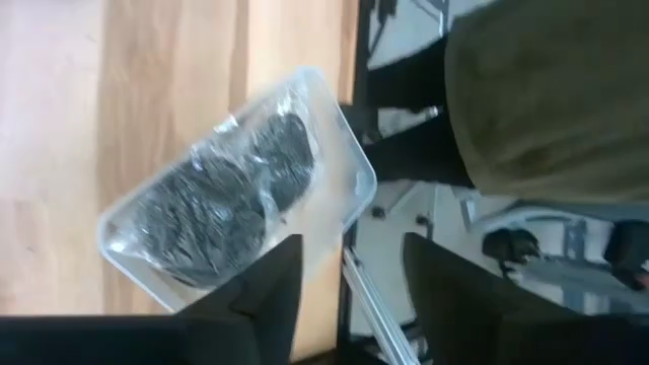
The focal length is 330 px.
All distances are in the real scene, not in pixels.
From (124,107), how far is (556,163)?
0.528m

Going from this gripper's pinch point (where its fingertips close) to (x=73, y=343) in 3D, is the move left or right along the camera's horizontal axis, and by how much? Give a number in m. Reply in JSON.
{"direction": "left", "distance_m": 0.037}

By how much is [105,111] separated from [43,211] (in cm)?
7.4

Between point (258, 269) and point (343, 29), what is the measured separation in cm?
33.9

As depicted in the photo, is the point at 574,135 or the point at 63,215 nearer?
the point at 63,215

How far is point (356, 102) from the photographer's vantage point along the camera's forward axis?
37.5cm

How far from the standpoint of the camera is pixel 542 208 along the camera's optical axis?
1.034 metres

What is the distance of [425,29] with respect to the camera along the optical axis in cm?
190.2

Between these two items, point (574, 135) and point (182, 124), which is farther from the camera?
point (574, 135)

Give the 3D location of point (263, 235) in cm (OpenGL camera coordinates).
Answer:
(-4.7, -3.7, -24.2)

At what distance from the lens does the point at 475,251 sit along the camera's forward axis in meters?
2.414

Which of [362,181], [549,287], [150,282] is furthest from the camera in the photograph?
[549,287]

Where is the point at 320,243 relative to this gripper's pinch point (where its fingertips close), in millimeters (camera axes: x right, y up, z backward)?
(-15, -29, -166)

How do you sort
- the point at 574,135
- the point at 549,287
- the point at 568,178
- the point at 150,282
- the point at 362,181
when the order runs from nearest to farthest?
the point at 150,282 < the point at 362,181 < the point at 574,135 < the point at 568,178 < the point at 549,287

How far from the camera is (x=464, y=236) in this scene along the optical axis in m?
2.302

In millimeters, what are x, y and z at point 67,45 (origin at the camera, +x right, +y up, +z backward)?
(-164, 89, -205)

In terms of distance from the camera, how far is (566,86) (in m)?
0.420

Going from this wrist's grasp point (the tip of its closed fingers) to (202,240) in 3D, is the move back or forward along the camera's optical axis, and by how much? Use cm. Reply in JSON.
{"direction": "forward", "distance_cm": 9.6}

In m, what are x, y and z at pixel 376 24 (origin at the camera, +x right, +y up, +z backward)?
(0.057, 0.183, -0.372)

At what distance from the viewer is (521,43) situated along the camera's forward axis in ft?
1.495

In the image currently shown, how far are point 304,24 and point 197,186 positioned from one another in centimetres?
21.0

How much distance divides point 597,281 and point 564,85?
2.625 m

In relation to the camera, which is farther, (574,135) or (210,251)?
(574,135)

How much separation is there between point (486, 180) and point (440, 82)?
20.1cm

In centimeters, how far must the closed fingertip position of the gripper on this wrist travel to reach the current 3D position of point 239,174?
13.6

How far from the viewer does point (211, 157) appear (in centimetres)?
20.4

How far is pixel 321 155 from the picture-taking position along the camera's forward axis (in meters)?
0.301
